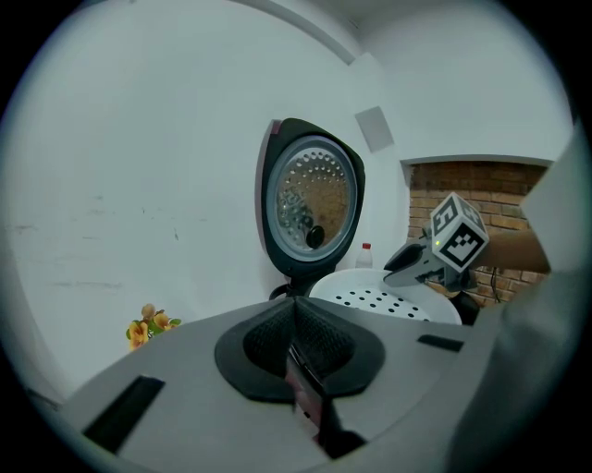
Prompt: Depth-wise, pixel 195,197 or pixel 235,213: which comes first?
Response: pixel 195,197

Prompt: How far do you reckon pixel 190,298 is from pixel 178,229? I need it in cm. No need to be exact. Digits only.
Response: 18

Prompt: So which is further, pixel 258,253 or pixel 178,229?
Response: pixel 258,253

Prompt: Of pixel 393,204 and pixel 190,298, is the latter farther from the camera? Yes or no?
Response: No.

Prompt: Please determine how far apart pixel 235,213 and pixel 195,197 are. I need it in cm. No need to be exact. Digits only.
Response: 10

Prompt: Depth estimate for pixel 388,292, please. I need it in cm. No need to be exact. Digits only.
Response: 23

